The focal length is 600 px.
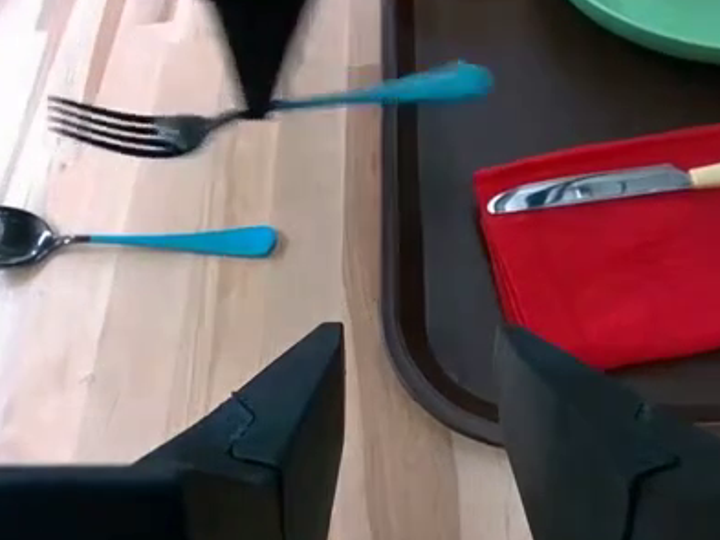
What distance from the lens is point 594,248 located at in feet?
0.967

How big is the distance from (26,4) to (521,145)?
15.96 inches

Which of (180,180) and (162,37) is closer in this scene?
(180,180)

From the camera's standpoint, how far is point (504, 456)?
0.266 meters

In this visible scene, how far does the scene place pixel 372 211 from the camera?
0.336 m

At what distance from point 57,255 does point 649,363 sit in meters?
0.327

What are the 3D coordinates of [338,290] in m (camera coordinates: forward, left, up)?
(0.317, 0.011, -0.010)

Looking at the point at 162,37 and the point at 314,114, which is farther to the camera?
the point at 162,37

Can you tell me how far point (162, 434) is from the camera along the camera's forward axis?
0.966 feet

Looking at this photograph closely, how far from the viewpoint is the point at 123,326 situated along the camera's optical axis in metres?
0.325

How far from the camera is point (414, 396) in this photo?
27.1 centimetres

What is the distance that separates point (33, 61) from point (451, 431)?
0.397m

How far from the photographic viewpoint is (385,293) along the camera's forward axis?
29.8 cm

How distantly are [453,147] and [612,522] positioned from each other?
0.299m

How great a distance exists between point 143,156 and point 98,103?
6.5 cm

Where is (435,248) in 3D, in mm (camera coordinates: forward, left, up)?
(317, -40, 12)

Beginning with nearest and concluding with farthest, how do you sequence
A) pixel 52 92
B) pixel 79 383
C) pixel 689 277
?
pixel 689 277
pixel 79 383
pixel 52 92

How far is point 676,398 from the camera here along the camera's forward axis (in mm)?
267

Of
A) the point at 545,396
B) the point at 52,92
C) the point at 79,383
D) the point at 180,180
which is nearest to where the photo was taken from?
the point at 545,396

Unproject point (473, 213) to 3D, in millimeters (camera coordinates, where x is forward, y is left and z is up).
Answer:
(323, -62, 31)

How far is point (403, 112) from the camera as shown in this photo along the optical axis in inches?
13.91

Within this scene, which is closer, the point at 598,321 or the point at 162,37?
the point at 598,321

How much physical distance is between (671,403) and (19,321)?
13.38 inches
